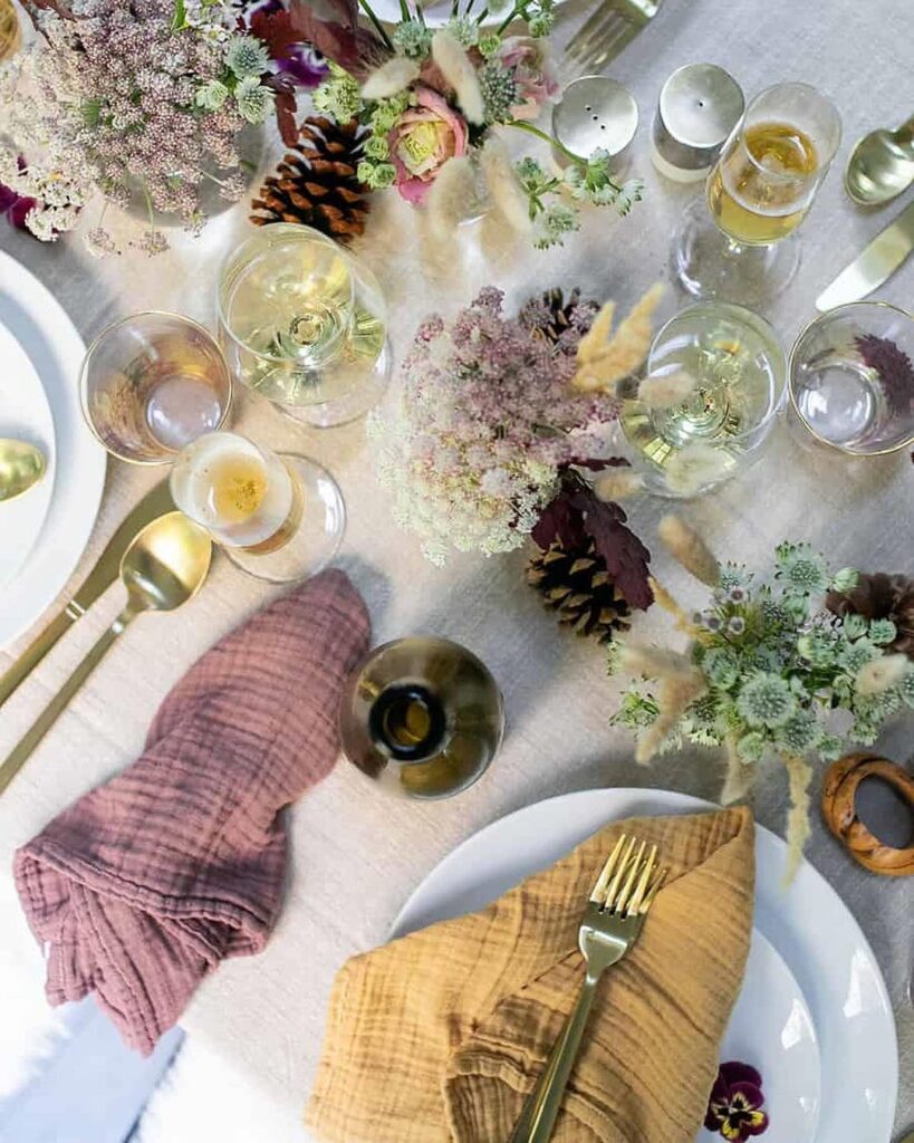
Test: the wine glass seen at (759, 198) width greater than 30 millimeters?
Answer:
yep
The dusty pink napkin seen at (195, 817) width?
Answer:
113 millimeters
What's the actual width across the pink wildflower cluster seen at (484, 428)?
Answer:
136 millimeters
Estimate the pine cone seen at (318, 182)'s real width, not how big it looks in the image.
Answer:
71 millimeters
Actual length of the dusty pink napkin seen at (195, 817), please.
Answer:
304 millimeters
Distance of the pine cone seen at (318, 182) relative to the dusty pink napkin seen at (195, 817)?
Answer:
394 millimeters
